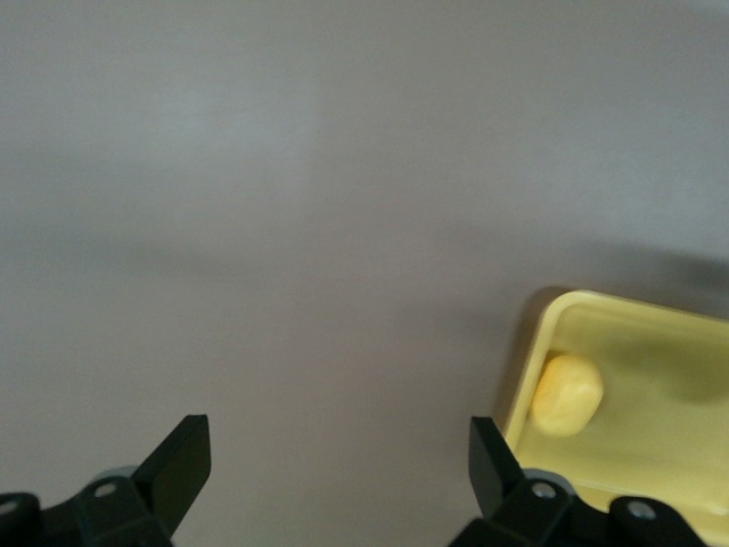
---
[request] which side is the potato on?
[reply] Right
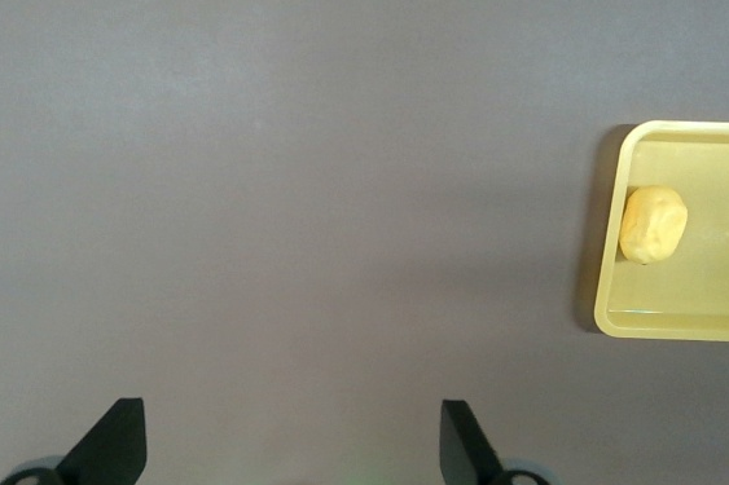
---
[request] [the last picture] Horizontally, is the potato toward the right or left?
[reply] Right
